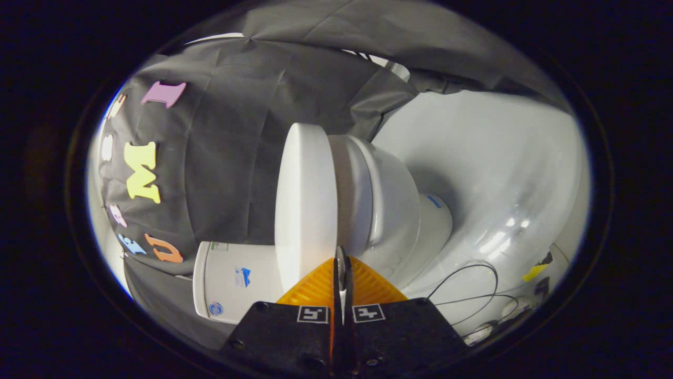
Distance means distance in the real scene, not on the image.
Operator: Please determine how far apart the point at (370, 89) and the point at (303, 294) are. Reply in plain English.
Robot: Estimated: 35.9 in.
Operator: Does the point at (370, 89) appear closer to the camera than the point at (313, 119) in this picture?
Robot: yes
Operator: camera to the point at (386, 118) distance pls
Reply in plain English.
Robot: The camera is 32.4 in from the point at (386, 118).
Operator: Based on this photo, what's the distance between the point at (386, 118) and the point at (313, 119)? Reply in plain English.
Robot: Roughly 15.8 in.
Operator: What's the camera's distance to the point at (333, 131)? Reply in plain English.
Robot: Somewhere near 36.7 in.
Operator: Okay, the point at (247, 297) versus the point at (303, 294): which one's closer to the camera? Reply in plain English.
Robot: Looks like the point at (303, 294).
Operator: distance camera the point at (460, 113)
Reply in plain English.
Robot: It's 14.9 in away.
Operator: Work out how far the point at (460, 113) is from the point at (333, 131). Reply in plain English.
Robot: Just about 27.9 in.
